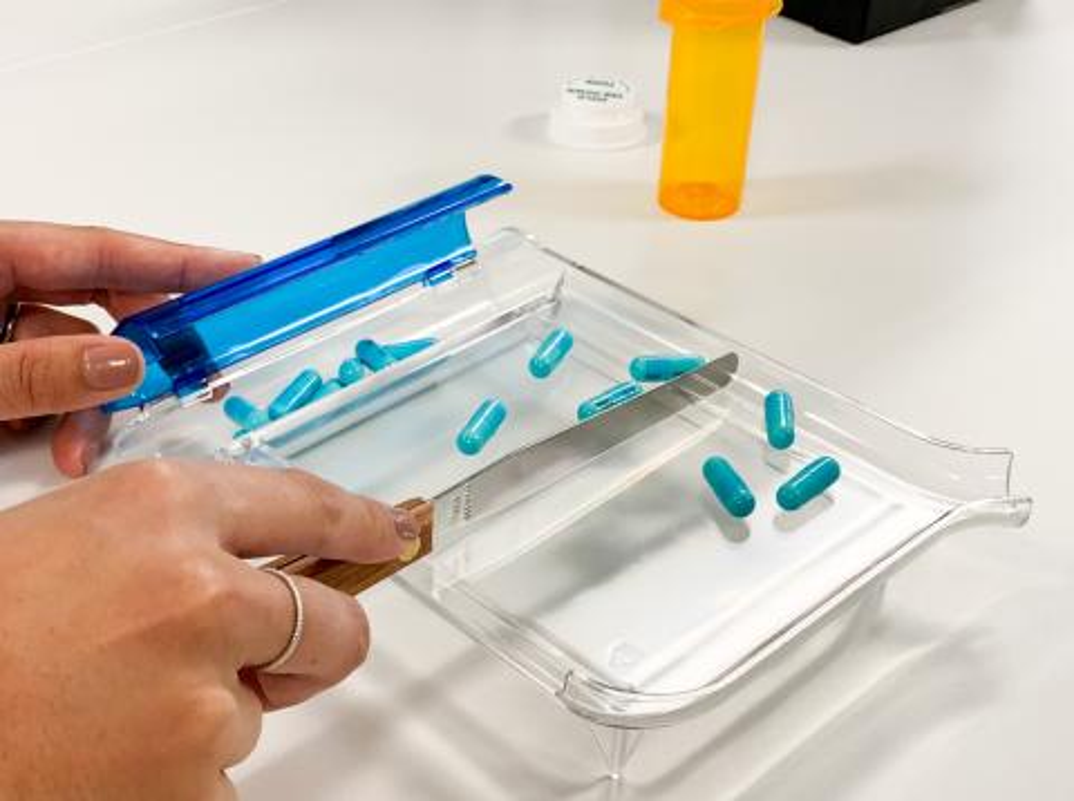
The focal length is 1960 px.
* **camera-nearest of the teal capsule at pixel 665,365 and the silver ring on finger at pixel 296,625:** silver ring on finger
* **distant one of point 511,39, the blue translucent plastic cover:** point 511,39
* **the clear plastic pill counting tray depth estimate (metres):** 0.464
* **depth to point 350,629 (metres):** 0.388
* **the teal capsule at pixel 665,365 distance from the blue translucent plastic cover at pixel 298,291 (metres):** 0.097
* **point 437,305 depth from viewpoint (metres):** 0.540
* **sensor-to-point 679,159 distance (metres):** 0.602
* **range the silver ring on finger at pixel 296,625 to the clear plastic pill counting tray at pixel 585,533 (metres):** 0.105
